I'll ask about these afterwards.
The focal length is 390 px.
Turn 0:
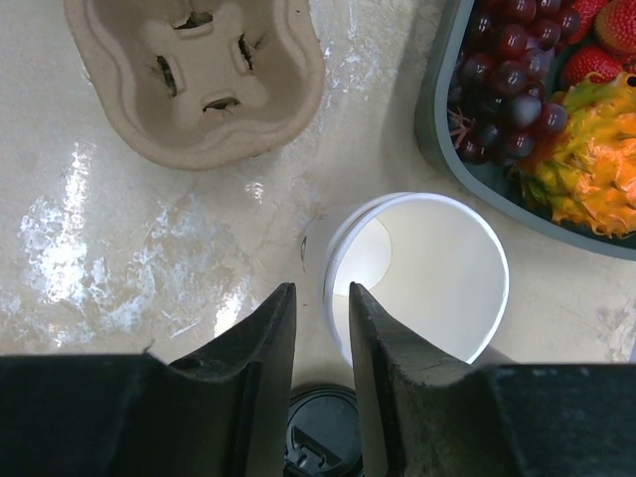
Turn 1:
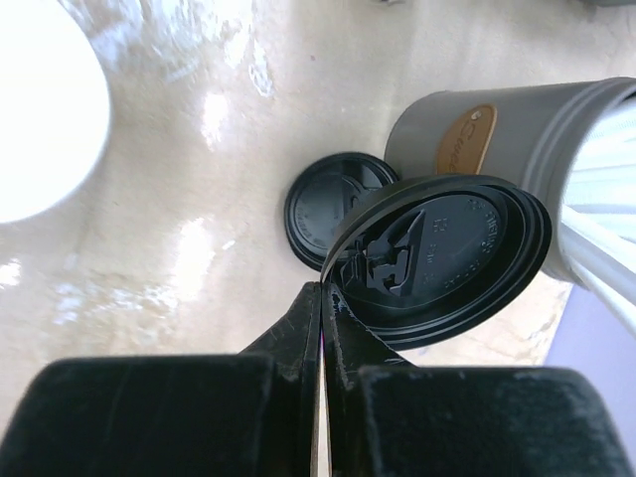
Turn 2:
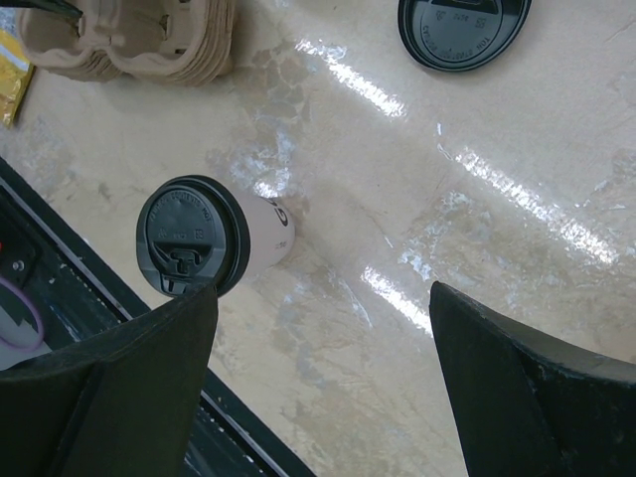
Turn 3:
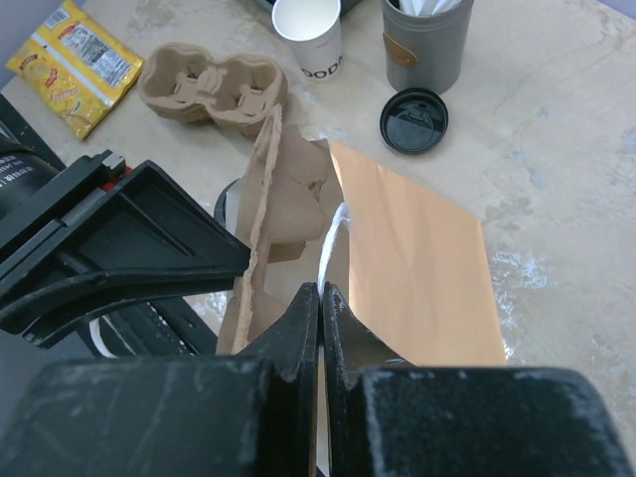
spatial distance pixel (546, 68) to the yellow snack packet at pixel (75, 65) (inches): 30
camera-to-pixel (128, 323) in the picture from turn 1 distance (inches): 11
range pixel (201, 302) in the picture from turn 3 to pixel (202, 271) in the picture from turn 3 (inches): 15
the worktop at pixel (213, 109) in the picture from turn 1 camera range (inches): 10
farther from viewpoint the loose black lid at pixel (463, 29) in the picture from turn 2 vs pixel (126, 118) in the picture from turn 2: pixel (126, 118) in the picture from turn 2
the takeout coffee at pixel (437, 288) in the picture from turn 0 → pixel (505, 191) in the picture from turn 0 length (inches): 6
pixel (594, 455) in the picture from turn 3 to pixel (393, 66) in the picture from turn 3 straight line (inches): 22
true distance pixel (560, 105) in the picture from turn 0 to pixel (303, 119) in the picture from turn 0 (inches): 7
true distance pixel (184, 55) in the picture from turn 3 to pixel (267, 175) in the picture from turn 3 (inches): 18
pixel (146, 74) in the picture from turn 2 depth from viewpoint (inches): 13
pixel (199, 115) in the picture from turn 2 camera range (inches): 16
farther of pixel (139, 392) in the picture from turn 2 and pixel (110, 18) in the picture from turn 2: pixel (110, 18) in the picture from turn 2
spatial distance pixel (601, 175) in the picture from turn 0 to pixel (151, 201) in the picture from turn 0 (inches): 11
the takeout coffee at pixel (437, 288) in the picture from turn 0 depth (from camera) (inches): 8
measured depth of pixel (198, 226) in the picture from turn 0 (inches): 10
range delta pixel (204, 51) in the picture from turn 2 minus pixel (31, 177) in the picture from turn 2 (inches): -8
